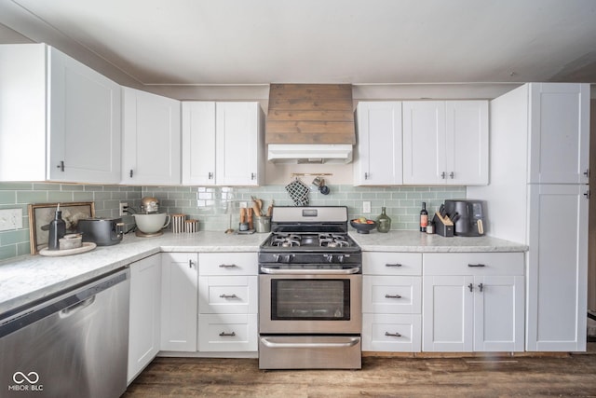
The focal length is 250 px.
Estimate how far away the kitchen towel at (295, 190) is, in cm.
260.5
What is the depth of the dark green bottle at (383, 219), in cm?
247.9
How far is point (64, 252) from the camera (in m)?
1.587
